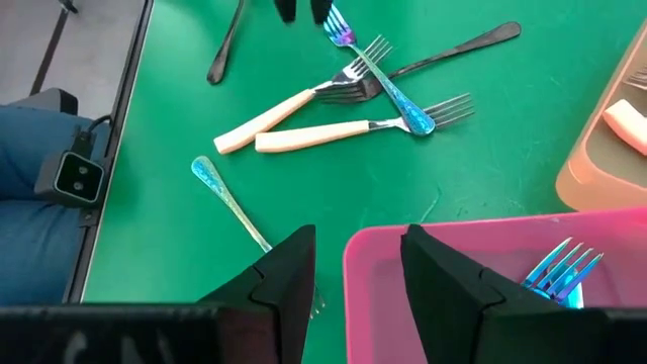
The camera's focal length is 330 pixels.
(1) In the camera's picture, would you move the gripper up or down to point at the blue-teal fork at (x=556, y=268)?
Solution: down
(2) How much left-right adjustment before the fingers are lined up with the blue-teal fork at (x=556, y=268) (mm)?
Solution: right 139 mm
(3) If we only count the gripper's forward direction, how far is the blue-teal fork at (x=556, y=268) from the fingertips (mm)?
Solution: 84 mm
